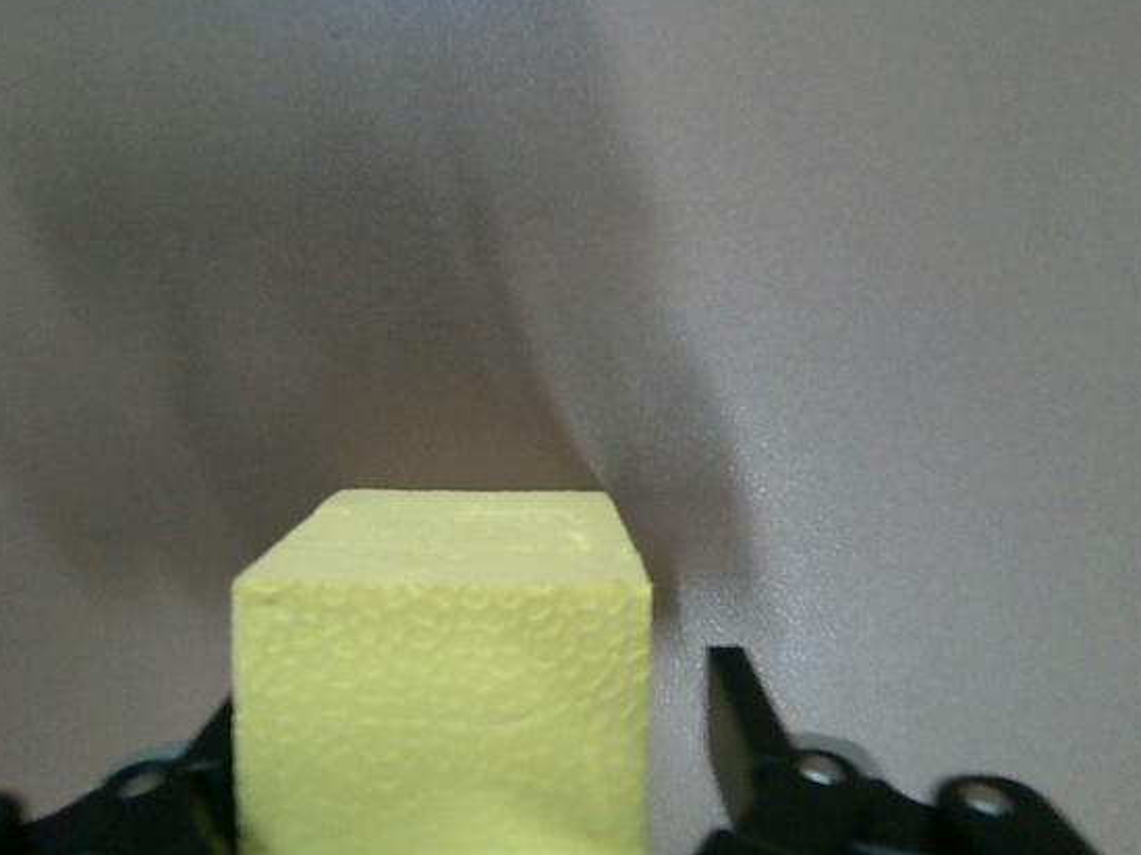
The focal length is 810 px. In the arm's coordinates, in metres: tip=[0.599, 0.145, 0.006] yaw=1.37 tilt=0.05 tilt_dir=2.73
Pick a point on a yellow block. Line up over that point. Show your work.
Yellow block: pixel (440, 685)
Going straight down, the gripper lands at: (505, 669)
Offset right in the picture ≈ -0.006 m
Offset up in the picture ≈ 0.023 m
Picture right, in the arm's axes = (cos(yaw), sin(yaw)) = (cos(1.37), sin(1.37)) = (0.199, 0.980)
Picture up, in the arm's axes = (-sin(yaw), cos(yaw)) = (-0.980, 0.199)
Move = offset right * picture right + offset up * picture up = -0.006 * (0.199, 0.980) + 0.023 * (-0.980, 0.199) = (-0.024, -0.001) m
Target = tip + move = (0.599, 0.145) + (-0.024, -0.001) = (0.575, 0.144) m
Length of the move = sqrt((-0.024)^2 + (-0.001)^2) = 0.024 m
Lined up before moving (within 0.02 m)? 0.024 >= 0.02, so no
